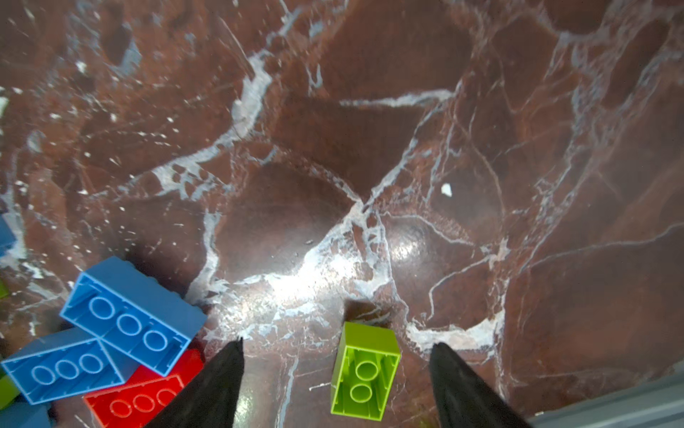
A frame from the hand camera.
Which one, the lime green lego at (369,354) or the blue lego at (119,305), is not the leftmost of the two?
(A) the blue lego (B) the lime green lego
Answer: (B)
After a quarter turn counterclockwise, is the lime green lego at (369,354) below or above the blue lego at (119,305)?
(A) above (B) below
Answer: (A)
